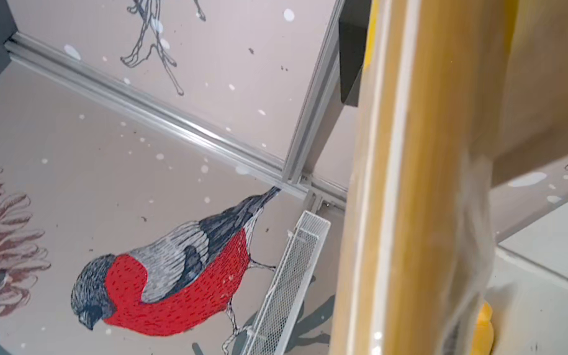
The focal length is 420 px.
Q1. Could you estimate how far the point at (63, 131) is from the camera? Tell me briefly.
A1. Roughly 86.6 cm.

Q2. Estimate the distance that separates the point at (49, 343) and the point at (182, 13). Tell me briefly.
A2. Just about 51.4 cm.

Q3. Can you tell if the point at (39, 164) is closer to the camera than the point at (49, 343)?
A3. Nope

Q4. How far does the camera sit from the point at (182, 13)? Tell me briefly.
A4. Approximately 70.4 cm.

Q5. What depth would a depth sensor at the camera report for the point at (239, 271)? Tell me briefly.
A5. Maybe 79.9 cm.

Q6. I want to know how far the point at (184, 64) is from the camera. Tell me briefly.
A6. Maybe 78.5 cm.

